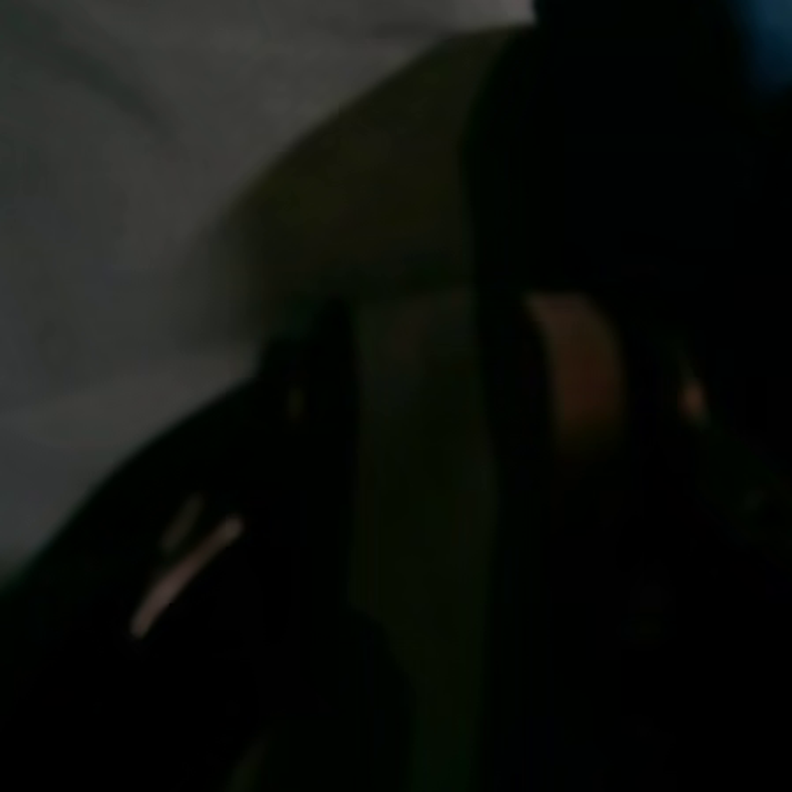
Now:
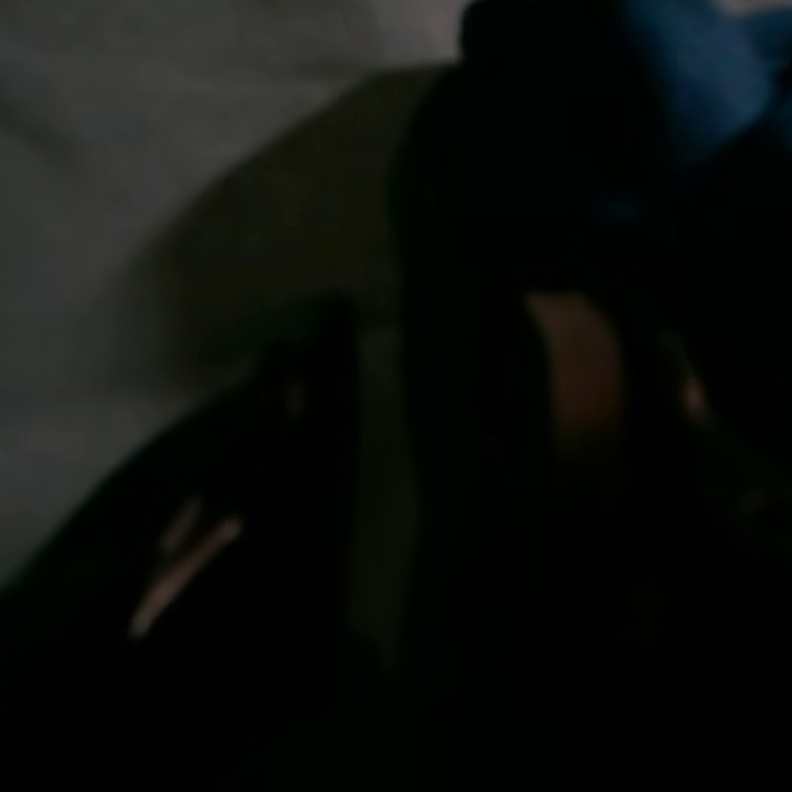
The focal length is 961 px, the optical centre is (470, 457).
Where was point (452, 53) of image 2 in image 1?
[525, 15]
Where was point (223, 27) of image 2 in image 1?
out of view
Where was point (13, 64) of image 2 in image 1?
[104, 27]
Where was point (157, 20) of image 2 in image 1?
out of view
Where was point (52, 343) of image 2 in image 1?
[144, 298]
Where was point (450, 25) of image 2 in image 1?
out of view
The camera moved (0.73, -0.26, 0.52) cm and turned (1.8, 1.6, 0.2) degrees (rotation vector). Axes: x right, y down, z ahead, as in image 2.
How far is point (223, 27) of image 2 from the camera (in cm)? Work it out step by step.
Same point in image 1: out of view, so can't triangulate
Estimated depth ≈ 15.1 cm
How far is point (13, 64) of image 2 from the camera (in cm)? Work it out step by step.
Same point in image 1: (104, 27)
Lens distortion: small
With the camera's turn undone = (104, 27) rotated by (-1.8, -1.6, -0.2) degrees = (77, 60)
Shift in x = 77 - 13 = 64 px
Pixels from centre = 77 - 470 = -393 px
Depth = (focal length · move right - pixels from centre · move ahead) / shift = (961 · 0.73 - (-393) · 0.52) / 64 = (701.53 - (-204.36)) / 64 = 905.89 / 64 = 14.2 cm
